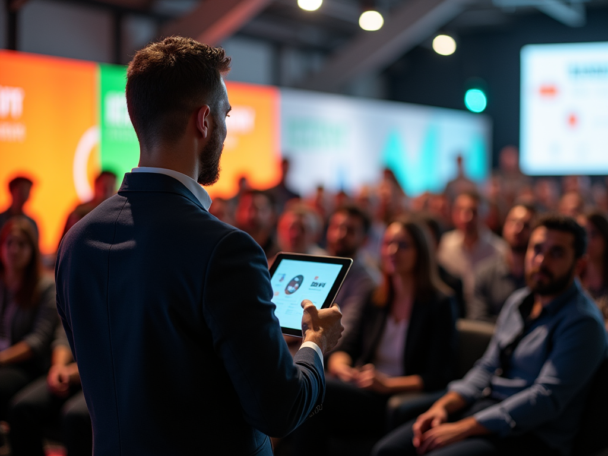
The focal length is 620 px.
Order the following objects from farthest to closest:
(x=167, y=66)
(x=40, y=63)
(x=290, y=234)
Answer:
(x=40, y=63) → (x=290, y=234) → (x=167, y=66)

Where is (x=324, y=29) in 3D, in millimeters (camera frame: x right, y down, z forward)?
(412, -3998, 12547)

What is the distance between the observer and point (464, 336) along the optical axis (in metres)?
3.04

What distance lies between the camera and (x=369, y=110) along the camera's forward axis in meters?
10.9

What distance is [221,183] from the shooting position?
8094 millimetres

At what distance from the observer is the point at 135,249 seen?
45.4 inches

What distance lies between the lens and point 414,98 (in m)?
15.0

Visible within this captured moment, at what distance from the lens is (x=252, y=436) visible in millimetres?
1220

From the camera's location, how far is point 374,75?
14430 millimetres

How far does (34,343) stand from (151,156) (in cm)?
247

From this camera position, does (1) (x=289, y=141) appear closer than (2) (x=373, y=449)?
No

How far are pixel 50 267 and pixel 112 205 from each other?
4.55 metres

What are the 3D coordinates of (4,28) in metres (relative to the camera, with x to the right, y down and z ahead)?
(-3.57, -2.38, 7.42)

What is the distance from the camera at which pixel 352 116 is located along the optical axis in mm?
10562

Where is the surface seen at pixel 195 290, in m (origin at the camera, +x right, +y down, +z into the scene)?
(-0.19, 0.11, 1.10)

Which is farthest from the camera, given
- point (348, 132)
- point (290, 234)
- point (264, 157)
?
point (348, 132)

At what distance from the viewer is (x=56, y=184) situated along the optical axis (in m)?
6.52

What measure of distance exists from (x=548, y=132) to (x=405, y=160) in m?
3.15

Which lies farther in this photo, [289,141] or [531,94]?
[531,94]

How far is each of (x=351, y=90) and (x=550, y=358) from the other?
11.6 metres

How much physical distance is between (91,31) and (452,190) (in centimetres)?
536

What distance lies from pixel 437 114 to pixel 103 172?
347 inches
